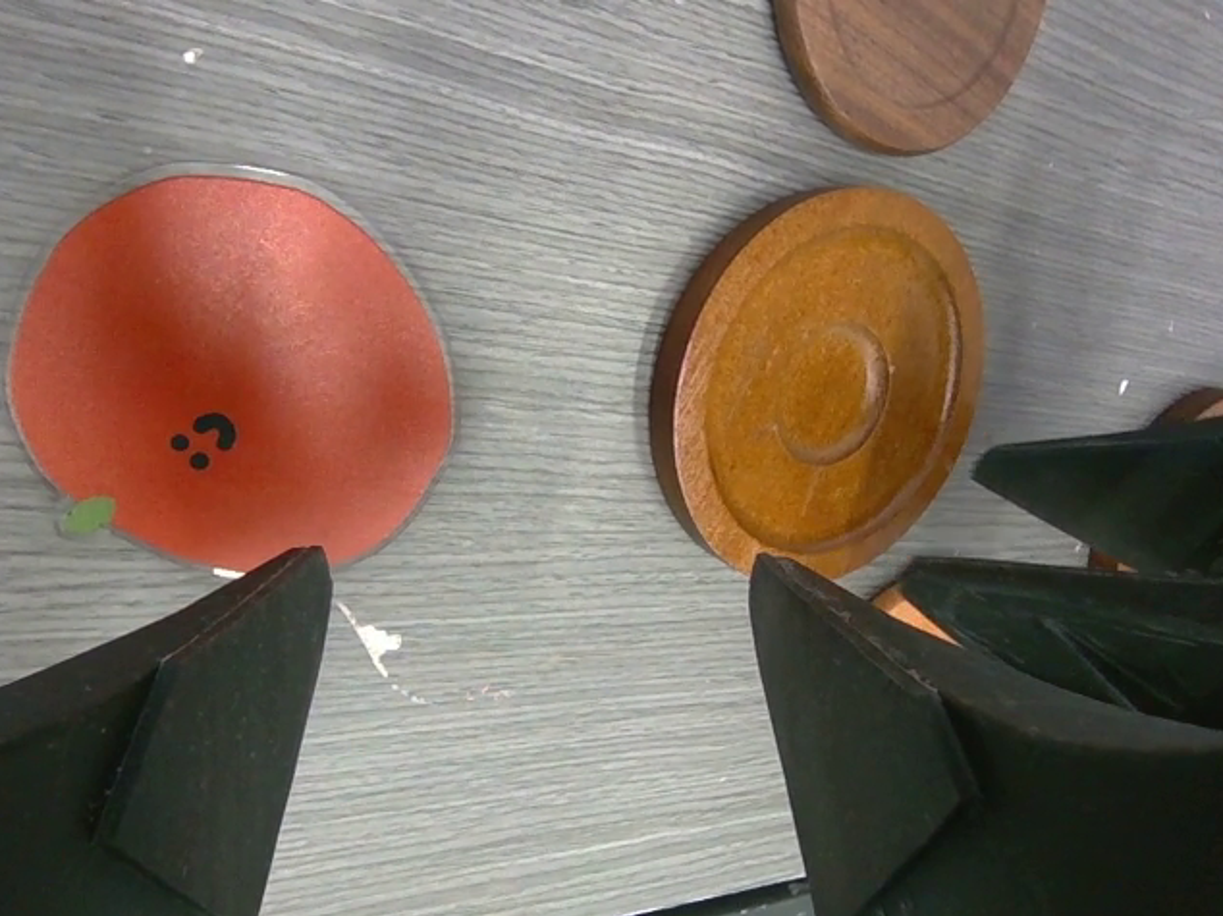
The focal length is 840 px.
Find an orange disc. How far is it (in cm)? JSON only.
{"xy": [230, 367], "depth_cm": 16.4}
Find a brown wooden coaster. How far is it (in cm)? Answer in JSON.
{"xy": [820, 348], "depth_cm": 22.3}
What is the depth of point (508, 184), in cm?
18.0
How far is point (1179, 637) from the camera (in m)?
0.177
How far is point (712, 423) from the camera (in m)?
0.211
